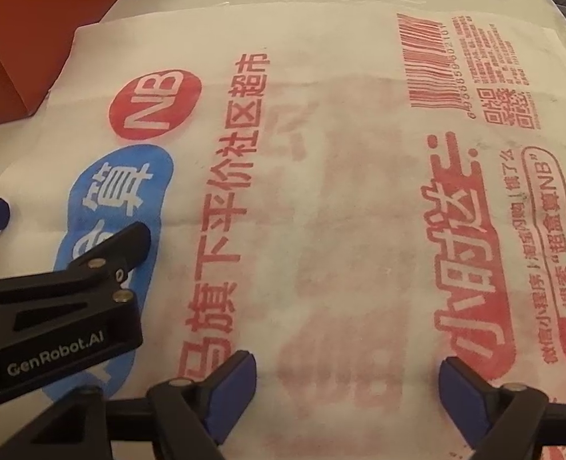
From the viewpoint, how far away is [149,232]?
195 millimetres

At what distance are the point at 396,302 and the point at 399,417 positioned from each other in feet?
0.154

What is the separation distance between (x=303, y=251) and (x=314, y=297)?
0.073 feet

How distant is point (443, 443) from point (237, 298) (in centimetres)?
10.1

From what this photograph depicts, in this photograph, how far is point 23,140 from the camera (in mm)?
263

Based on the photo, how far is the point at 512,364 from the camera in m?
0.147

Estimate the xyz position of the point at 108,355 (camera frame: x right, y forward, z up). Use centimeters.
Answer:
(-5.7, 12.5, -3.8)

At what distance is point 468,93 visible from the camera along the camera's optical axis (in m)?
0.233

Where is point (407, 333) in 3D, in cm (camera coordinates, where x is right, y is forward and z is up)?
(4.9, 16.0, -4.0)

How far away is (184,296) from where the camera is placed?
0.180 meters

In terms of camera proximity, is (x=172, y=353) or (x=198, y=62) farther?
(x=198, y=62)

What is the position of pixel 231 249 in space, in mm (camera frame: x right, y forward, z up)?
(-23, 190, -8)

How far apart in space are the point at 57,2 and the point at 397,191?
0.989 feet

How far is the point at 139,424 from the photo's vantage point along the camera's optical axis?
0.275 ft

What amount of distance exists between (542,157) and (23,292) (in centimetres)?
24.9

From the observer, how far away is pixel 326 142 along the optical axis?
0.713ft

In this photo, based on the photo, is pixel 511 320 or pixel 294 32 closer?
pixel 511 320

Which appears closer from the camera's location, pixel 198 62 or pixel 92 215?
pixel 92 215

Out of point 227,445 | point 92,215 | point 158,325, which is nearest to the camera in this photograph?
point 227,445

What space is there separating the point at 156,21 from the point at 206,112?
14.1cm

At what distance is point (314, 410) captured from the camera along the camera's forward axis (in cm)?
14.9

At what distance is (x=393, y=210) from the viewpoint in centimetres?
19.1

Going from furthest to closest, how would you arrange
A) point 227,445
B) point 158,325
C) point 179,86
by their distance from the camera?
point 179,86 → point 158,325 → point 227,445
